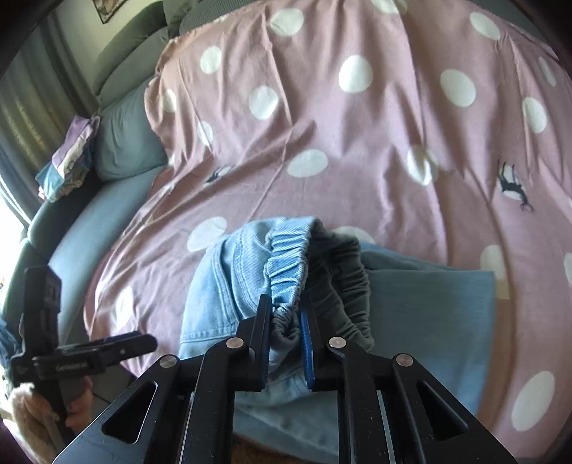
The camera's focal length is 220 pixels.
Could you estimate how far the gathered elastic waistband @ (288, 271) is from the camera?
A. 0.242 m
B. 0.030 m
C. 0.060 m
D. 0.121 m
D
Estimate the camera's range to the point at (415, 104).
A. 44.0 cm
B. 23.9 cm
B
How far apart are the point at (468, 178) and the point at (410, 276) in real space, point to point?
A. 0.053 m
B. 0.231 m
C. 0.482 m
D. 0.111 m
B
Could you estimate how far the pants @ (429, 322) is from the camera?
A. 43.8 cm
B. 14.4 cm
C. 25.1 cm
B
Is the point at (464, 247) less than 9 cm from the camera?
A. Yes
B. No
B
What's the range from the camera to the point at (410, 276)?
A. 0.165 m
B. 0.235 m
A
